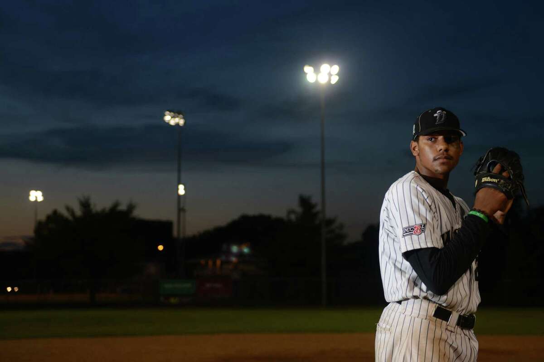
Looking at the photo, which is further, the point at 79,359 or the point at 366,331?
the point at 366,331

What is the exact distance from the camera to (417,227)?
215cm

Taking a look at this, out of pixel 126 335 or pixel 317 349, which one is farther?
pixel 126 335

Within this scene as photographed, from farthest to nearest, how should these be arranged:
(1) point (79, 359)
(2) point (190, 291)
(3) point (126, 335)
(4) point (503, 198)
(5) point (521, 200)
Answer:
(5) point (521, 200), (2) point (190, 291), (3) point (126, 335), (1) point (79, 359), (4) point (503, 198)

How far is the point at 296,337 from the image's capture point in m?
14.1

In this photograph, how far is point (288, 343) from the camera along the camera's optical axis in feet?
42.6

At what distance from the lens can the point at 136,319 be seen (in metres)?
20.2

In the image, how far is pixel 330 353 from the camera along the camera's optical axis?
37.2 ft

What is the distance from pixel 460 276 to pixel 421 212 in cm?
28

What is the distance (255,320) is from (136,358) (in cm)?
950

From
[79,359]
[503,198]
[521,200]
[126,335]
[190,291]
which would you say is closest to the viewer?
[503,198]

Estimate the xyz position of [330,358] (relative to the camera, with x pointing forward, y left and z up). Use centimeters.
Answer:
(1075, -104, -315)

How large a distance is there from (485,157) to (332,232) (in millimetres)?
43425

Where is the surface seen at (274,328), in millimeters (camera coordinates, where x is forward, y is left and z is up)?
(16781, -69, -4085)

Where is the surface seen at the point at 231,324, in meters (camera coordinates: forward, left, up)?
(18.14, 1.21, -4.31)

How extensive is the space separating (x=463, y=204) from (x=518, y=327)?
16.6 m

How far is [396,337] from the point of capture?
2326 mm

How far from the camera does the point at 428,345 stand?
225 centimetres

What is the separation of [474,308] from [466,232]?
0.46 metres

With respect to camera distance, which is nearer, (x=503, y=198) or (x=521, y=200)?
(x=503, y=198)

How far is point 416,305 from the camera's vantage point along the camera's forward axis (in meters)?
2.28

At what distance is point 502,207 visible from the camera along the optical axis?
217cm

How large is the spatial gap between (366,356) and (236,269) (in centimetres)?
5379
